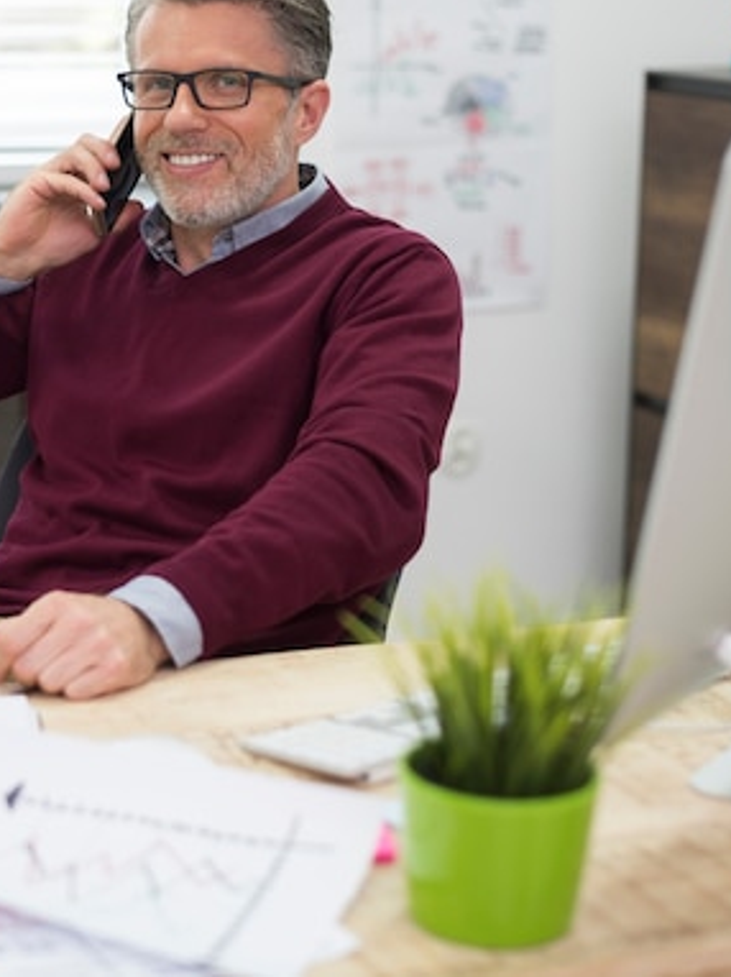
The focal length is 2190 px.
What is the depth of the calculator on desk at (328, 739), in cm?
154.1
